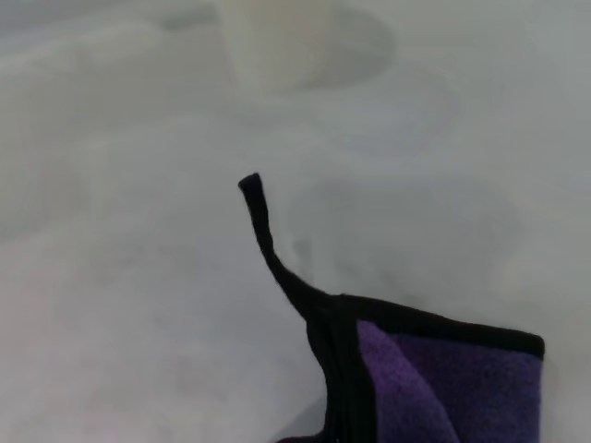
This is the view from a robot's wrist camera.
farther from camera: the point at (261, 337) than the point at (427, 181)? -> No.
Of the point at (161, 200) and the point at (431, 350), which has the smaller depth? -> point at (431, 350)
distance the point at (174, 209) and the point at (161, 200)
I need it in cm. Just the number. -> 0.9
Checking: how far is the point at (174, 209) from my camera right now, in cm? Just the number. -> 26.0
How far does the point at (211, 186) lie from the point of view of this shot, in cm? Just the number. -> 26.7
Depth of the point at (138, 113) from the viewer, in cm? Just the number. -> 29.8
